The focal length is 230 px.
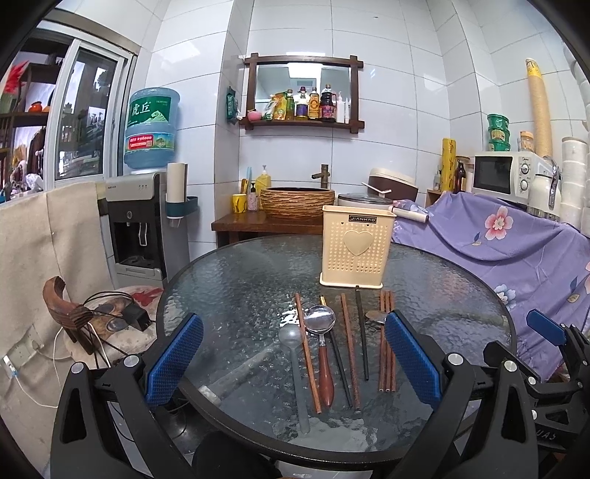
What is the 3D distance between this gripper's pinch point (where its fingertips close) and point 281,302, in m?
0.27

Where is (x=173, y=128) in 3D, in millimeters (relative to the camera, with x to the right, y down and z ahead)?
(-564, -558, 835)

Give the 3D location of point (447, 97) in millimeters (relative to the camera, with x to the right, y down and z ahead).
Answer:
(1133, -1117, 1100)

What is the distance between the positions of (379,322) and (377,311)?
32 millimetres

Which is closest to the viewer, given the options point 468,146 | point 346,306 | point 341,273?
point 346,306

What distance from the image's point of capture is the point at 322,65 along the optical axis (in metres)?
1.12

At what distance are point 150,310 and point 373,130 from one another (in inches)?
58.48

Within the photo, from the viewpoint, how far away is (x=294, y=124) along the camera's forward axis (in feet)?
4.06

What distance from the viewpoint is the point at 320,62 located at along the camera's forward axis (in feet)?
3.56

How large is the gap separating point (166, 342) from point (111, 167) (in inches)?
47.55

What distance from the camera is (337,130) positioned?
1.27 metres

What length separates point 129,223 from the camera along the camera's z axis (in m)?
0.82

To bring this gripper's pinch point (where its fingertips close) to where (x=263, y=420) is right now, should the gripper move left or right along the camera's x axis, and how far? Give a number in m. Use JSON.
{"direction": "left", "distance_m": 0.030}

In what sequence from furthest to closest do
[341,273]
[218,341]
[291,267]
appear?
[291,267] → [341,273] → [218,341]

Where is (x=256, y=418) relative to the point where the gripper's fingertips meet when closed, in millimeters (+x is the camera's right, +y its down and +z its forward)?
(-37, 133, 42)

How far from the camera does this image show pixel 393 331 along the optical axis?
9.9cm

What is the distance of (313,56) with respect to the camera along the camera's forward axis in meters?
1.06

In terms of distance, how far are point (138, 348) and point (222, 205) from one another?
0.90 m

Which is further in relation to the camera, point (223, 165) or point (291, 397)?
point (223, 165)

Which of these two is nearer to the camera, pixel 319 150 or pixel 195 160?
pixel 195 160

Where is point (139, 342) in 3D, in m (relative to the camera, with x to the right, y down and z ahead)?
(-0.334, 0.202, 0.370)

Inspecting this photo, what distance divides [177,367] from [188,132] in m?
1.16

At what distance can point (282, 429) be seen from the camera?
16.2 centimetres

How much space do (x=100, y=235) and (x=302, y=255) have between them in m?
0.94

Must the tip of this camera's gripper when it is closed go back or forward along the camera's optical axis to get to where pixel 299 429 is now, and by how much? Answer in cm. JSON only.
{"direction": "forward", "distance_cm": 3.3}

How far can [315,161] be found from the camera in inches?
52.61
